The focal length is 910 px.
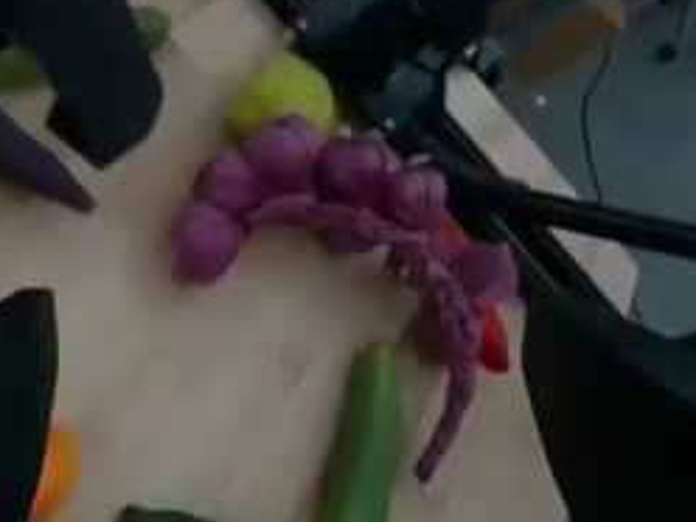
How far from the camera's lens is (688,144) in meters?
3.56

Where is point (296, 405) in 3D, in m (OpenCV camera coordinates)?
(-0.036, 0.093, 0.602)

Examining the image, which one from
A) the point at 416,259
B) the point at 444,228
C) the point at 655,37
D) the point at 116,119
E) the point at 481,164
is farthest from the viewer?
the point at 655,37

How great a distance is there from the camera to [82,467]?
0.48 meters

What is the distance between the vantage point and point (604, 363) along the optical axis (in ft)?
0.31

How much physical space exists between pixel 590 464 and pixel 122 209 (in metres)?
0.49

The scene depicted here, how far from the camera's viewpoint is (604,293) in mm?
889

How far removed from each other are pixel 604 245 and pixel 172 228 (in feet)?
1.71

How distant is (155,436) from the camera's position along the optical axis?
521mm

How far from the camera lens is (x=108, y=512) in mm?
484

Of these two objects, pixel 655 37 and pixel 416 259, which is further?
pixel 655 37

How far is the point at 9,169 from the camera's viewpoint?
502 millimetres

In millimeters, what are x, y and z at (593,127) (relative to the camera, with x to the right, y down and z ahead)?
(799, -447, 3111)

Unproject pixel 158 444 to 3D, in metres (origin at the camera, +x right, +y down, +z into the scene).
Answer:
(-0.109, 0.105, 0.520)

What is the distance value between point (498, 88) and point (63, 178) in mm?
2425

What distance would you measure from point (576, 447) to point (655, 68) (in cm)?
380.7

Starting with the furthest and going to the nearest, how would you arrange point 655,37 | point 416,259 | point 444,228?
point 655,37 > point 444,228 > point 416,259

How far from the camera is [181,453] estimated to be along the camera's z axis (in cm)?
52.9

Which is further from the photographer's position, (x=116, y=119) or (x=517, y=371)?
(x=517, y=371)

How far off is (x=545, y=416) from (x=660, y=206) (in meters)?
3.26

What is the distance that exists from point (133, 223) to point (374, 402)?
0.20 metres

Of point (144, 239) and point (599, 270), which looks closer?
point (144, 239)

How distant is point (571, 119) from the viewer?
303.3cm
